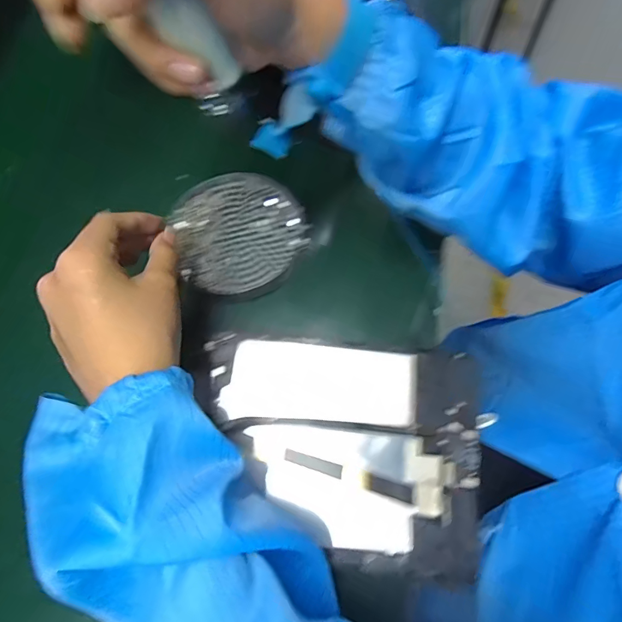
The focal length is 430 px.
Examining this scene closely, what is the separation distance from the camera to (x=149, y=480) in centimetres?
18.6

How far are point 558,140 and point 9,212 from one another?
534mm

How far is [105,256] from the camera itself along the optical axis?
23.8cm

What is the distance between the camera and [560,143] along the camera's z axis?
0.272m

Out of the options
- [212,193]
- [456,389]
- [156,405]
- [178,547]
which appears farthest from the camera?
[212,193]

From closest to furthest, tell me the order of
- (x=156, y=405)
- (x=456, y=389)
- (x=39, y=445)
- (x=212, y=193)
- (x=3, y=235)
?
(x=156, y=405) → (x=39, y=445) → (x=456, y=389) → (x=212, y=193) → (x=3, y=235)

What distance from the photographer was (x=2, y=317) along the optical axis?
1.468 ft

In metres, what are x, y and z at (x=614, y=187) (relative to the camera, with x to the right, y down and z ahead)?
(0.179, -0.073, 0.251)

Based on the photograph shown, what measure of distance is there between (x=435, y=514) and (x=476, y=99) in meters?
0.268

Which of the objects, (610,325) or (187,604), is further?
(610,325)

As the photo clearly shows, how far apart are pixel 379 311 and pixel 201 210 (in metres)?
0.183

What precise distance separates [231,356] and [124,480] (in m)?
0.148

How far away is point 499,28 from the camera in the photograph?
4.567ft

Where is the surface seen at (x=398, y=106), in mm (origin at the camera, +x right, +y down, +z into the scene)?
(48, -113, 235)

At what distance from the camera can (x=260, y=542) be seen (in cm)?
20.4

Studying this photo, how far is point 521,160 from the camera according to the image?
0.259 meters

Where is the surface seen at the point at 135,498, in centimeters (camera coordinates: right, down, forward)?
(-7.4, 7.9, 17.9)

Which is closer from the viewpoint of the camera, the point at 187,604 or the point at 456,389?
the point at 187,604

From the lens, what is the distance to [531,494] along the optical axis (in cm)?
27.3

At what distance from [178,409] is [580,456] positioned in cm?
22.4

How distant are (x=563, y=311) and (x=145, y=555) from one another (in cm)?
27.8

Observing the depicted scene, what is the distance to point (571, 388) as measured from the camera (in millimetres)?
262

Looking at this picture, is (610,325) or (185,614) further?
(610,325)
